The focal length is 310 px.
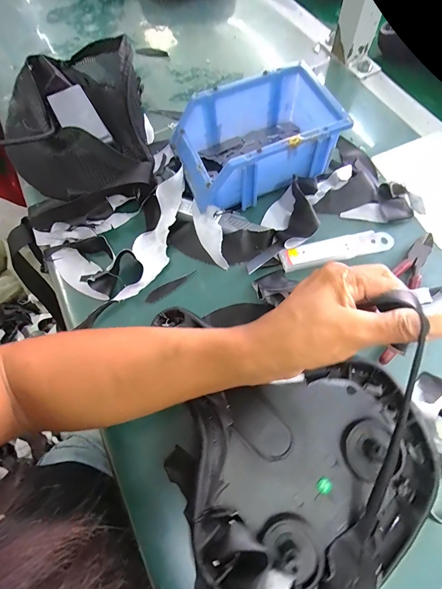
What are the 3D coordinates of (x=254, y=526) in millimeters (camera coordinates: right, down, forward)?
(23, 161, 216)

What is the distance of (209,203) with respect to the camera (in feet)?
1.155

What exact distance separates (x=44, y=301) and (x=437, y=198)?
489 mm

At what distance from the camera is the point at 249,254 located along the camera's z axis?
0.356 meters

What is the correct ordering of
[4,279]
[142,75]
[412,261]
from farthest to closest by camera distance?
1. [4,279]
2. [142,75]
3. [412,261]

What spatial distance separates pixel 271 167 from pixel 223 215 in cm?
7.4

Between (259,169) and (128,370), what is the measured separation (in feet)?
0.800

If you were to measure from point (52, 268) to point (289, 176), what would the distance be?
30.2 centimetres

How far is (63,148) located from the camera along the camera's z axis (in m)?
0.359

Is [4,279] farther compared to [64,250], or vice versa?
[4,279]

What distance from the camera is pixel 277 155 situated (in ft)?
1.092

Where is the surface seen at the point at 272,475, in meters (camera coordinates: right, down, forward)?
(0.038, 0.134, 0.232)

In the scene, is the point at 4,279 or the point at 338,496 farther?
the point at 4,279

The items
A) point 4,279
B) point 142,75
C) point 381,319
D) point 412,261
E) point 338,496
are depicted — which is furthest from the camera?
point 4,279

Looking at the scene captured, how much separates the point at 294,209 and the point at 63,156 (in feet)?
0.908

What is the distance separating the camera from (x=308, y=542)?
0.696ft

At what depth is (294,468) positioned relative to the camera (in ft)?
0.767

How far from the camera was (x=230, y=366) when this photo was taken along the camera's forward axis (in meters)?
0.202

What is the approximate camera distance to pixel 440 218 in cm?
36.1

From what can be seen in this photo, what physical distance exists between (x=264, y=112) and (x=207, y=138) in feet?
0.271

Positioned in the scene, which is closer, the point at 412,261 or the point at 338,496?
the point at 338,496

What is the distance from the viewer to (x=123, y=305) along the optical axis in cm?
34.3

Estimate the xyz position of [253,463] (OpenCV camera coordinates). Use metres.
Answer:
(0.025, 0.127, 0.234)
